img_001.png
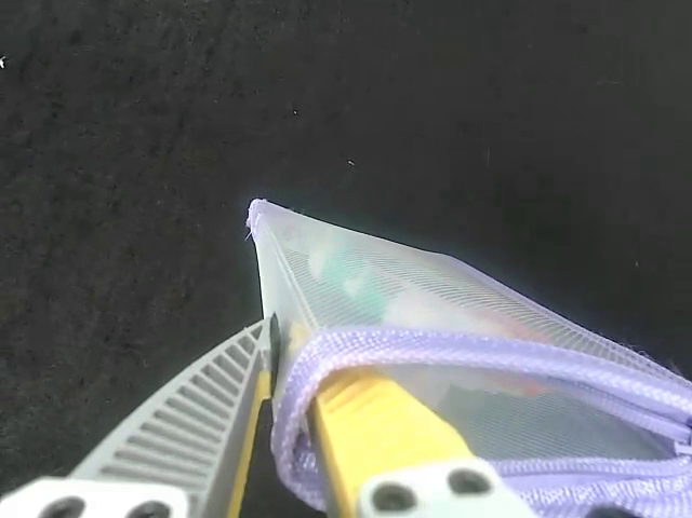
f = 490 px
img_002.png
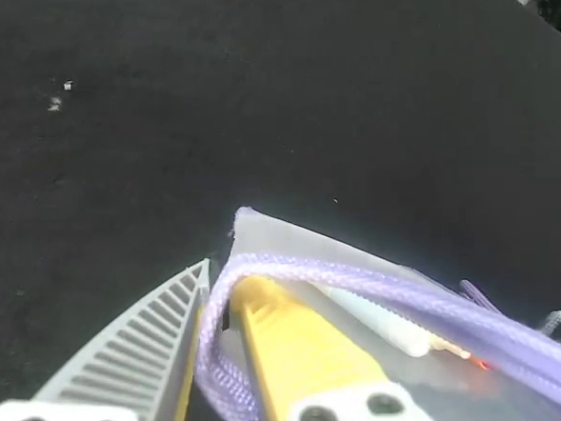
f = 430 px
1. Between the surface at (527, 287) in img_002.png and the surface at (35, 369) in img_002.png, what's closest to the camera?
the surface at (35, 369) in img_002.png
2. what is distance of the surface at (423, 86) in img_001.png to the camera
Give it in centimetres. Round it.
about 31 centimeters
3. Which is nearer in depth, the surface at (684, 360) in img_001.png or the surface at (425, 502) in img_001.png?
the surface at (425, 502) in img_001.png
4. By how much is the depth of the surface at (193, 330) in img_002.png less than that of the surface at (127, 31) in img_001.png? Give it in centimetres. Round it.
17 centimeters
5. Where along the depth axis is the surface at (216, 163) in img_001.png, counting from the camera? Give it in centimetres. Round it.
about 29 centimeters
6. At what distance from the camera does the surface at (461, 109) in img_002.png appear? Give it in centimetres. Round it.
about 34 centimeters
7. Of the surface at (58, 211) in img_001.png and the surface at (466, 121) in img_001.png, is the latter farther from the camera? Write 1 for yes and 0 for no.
1
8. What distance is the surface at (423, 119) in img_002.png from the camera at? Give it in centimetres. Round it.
about 33 centimeters
